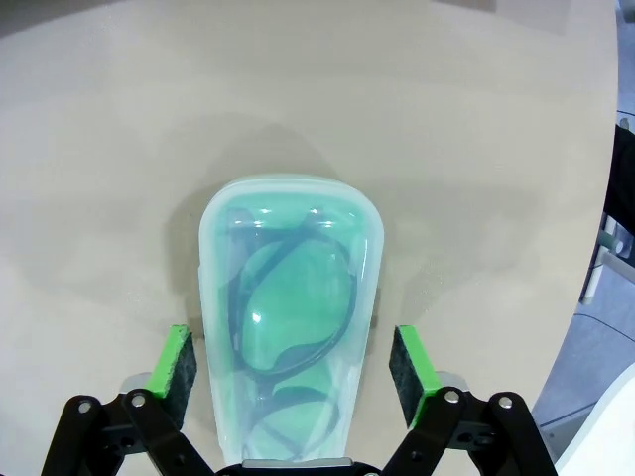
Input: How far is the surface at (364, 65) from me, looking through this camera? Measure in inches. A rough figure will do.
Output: 5
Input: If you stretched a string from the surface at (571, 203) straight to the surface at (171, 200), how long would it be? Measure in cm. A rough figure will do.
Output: 19
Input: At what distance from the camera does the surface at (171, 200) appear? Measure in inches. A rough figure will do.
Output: 5
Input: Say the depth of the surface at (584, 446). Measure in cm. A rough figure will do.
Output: 28
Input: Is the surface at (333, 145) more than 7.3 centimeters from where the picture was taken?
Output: Yep
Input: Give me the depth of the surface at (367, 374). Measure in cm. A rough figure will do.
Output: 17
